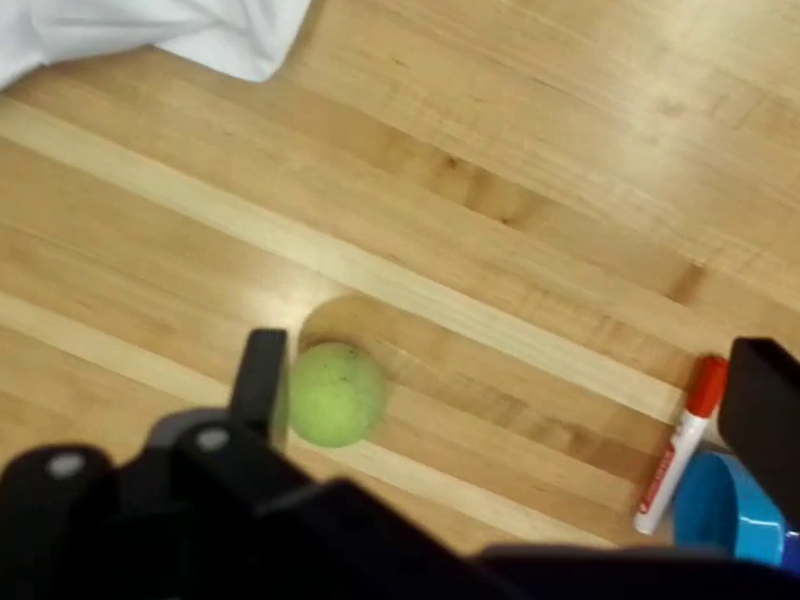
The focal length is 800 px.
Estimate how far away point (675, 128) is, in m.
0.445
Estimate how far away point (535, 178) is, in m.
0.465
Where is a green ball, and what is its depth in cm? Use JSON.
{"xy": [336, 395], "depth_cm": 47.0}
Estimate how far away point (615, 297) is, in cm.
49.3
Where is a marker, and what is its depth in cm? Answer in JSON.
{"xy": [677, 457], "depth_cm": 52.5}
